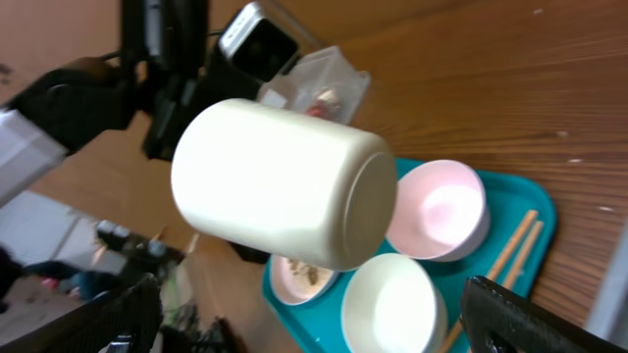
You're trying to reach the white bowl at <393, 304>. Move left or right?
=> Right
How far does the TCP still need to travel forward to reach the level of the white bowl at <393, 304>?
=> About 20.3 centimeters
